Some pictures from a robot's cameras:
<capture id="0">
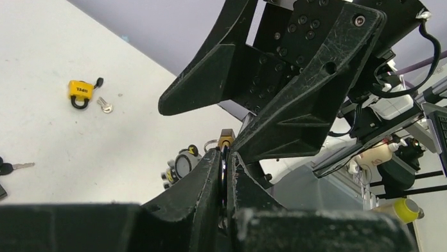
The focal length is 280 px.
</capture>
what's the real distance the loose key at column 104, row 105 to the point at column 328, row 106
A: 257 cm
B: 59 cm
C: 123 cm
B
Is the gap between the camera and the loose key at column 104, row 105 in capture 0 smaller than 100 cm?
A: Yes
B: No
A
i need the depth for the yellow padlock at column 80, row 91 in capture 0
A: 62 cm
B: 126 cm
A
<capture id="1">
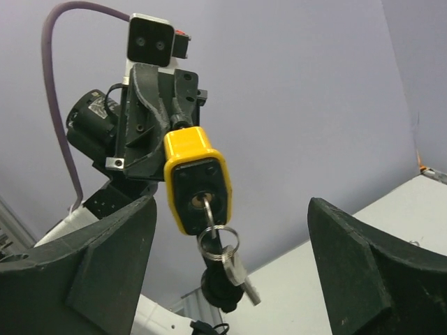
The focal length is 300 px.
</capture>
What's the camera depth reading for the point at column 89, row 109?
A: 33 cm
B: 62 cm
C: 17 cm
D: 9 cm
A
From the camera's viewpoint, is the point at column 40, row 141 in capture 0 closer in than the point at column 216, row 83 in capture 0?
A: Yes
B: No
B
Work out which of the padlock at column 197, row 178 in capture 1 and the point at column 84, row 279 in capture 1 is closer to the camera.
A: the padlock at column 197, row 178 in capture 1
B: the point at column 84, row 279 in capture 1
B
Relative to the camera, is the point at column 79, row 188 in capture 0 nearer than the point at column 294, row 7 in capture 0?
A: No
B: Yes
A
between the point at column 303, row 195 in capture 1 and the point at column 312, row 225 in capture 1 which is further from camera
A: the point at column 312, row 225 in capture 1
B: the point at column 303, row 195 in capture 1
B
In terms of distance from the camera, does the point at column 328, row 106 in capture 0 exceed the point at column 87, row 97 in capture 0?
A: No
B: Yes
A
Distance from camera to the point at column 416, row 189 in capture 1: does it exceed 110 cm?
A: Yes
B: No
B
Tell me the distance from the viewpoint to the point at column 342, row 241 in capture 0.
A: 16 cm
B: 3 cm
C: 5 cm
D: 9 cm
B
